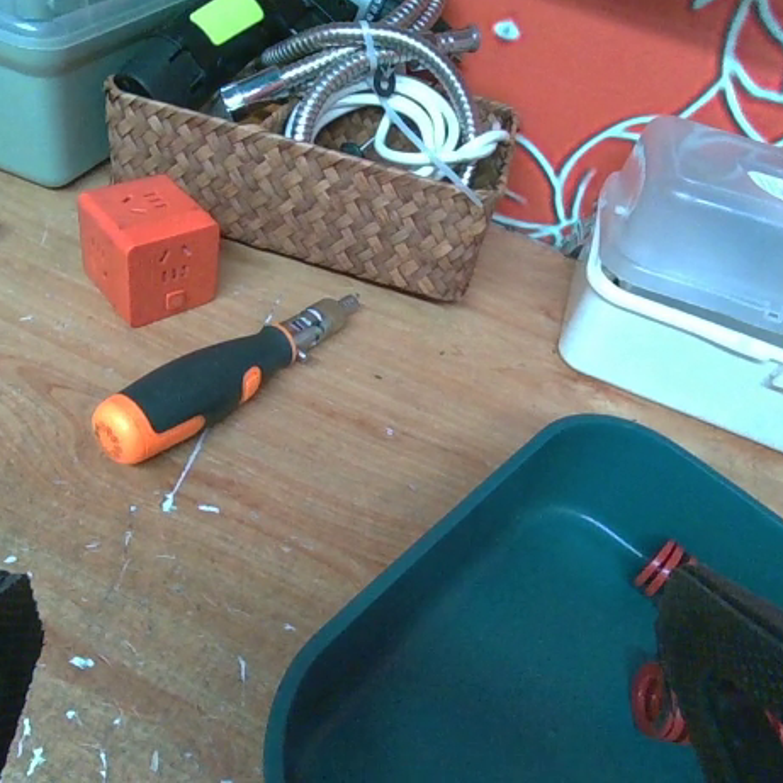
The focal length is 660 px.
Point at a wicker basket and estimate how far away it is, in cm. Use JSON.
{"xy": [333, 209], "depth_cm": 41.9}
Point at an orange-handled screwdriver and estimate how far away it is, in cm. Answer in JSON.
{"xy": [194, 391], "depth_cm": 31.9}
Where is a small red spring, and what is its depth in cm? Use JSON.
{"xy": [649, 574], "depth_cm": 30.9}
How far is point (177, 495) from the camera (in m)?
0.316
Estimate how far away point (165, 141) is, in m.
0.419
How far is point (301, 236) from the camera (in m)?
0.437
